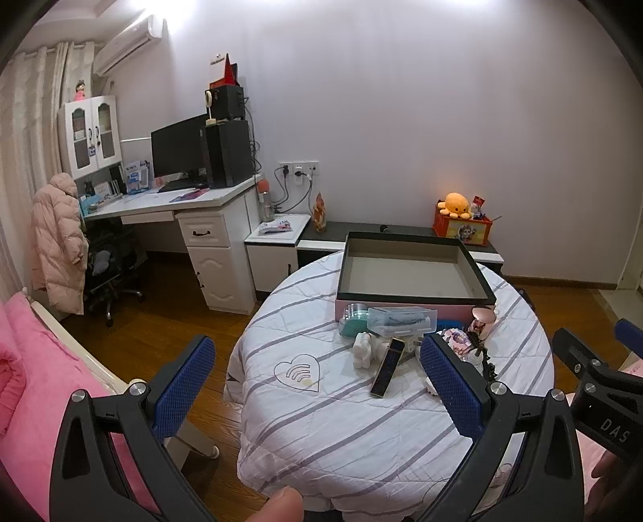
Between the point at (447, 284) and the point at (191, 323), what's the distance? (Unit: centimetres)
144.7 centimetres
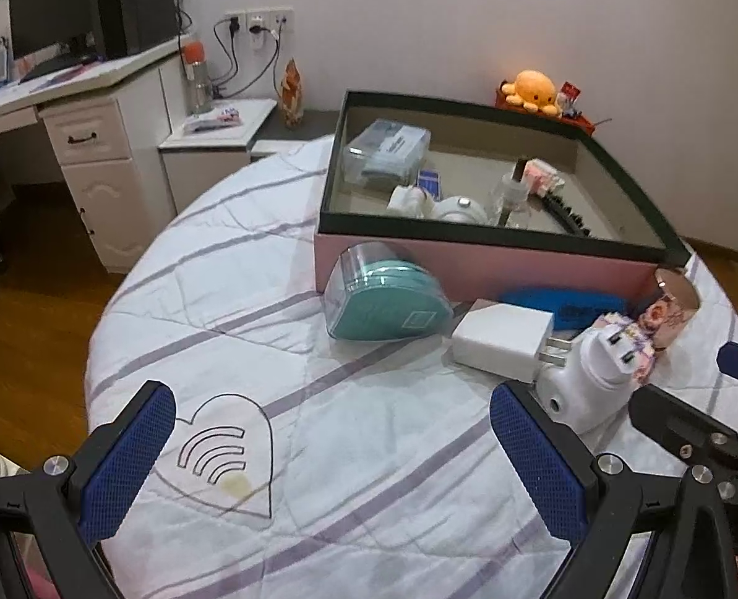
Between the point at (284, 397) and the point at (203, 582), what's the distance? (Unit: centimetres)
10.3 centimetres
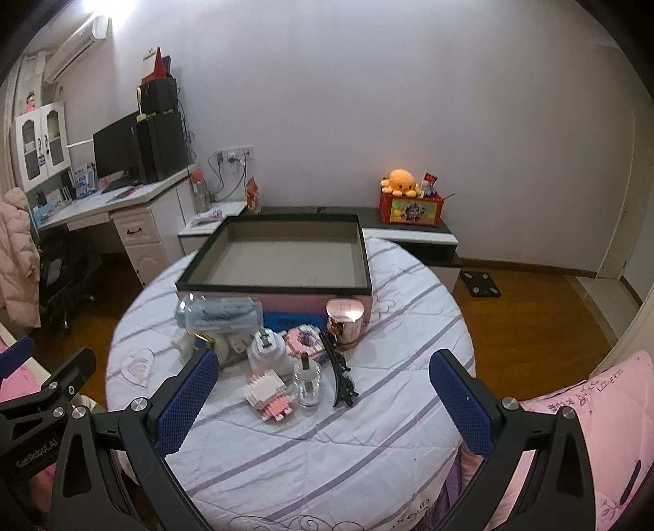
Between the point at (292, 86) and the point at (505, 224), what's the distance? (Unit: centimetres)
163.6 centimetres
